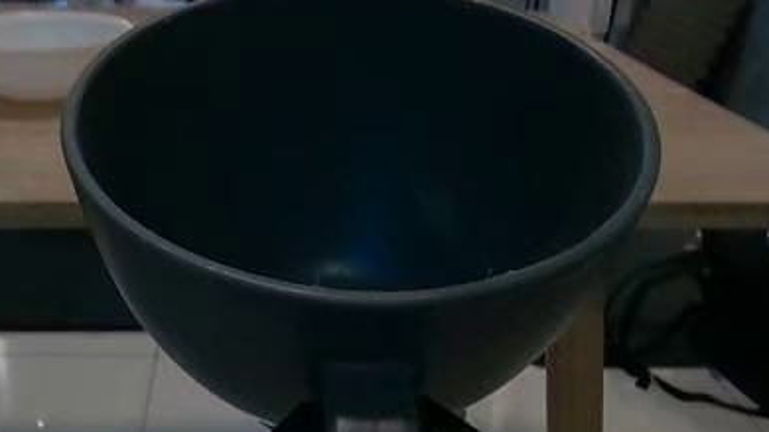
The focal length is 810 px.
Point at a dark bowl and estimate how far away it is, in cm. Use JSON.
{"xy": [326, 172], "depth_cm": 17.0}
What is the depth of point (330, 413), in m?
0.095
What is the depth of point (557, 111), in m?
0.135
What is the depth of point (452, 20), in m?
0.147
